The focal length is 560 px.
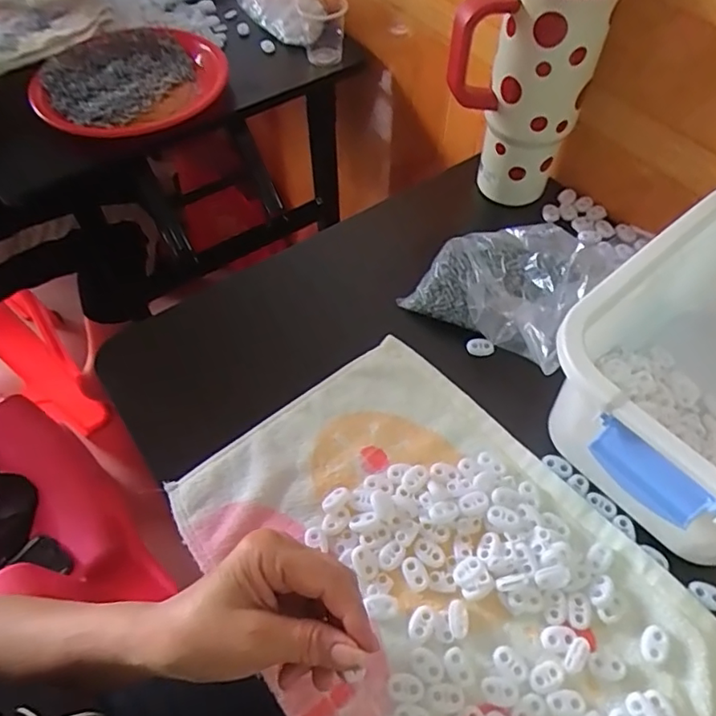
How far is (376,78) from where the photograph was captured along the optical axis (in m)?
0.842

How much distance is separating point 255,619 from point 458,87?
1.475 feet

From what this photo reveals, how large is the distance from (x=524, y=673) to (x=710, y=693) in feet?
0.366

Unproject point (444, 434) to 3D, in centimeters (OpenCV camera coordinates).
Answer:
(6.7, 5.9, 43.3)

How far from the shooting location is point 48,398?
1193 millimetres

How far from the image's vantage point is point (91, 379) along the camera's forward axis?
123.0 cm

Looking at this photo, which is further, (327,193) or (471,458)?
(327,193)

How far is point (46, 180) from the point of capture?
0.686 meters

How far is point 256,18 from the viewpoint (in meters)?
0.845

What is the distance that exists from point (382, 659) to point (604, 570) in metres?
0.159

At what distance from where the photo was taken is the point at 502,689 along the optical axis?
13.24 inches

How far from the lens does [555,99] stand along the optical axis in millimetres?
486

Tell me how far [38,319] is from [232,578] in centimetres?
138.3

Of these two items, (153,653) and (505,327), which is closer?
(153,653)

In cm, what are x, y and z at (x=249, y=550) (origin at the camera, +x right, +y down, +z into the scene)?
(-5.9, 10.5, 30.6)

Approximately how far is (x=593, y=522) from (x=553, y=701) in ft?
0.390

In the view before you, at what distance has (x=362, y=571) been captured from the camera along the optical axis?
37.3 centimetres

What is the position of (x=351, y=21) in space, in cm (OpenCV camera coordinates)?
(-0.8, -46.5, 77.4)

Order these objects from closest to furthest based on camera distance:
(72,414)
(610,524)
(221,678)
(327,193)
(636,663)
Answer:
(221,678) → (636,663) → (610,524) → (327,193) → (72,414)

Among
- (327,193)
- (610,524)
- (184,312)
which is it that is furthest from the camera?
(327,193)

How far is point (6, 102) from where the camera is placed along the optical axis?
0.677 metres

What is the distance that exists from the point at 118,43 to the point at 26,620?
2.405ft

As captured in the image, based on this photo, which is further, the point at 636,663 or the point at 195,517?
the point at 195,517
